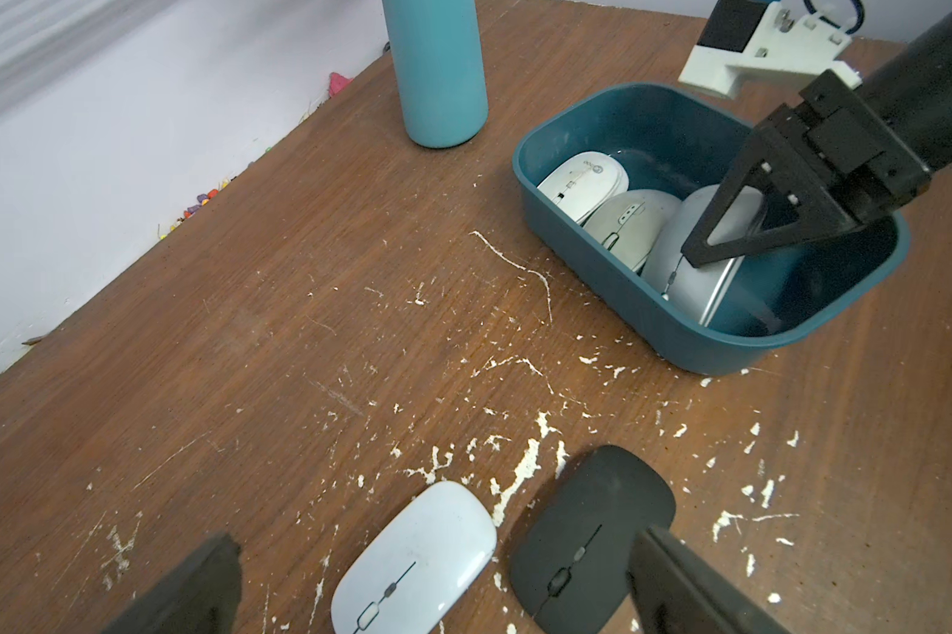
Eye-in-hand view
Current distance from fingertips to the flat white mouse at (414, 576)? [mm] Answer: 172
How much do the fingers need to go left or right to get in line with the storage box at (660, 339)? [mm] Positive means right. Answer: 161
Looking down from my wrist, is the black mouse at (590, 535) off to my left? True or false? Answer: false
